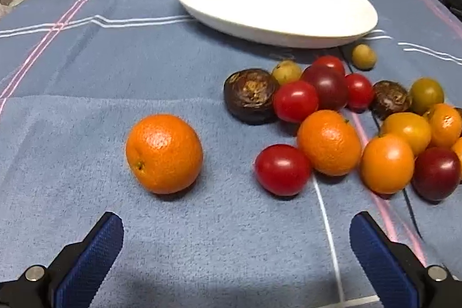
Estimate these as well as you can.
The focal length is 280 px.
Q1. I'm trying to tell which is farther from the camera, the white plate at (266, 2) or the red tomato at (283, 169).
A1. The white plate sits farther back.

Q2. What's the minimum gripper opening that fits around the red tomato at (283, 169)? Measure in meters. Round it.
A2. It's about 0.03 meters across.

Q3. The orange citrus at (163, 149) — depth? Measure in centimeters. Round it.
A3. That's 14 centimeters.

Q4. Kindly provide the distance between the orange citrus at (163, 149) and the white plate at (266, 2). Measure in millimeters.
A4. Around 287 millimeters, point to point.

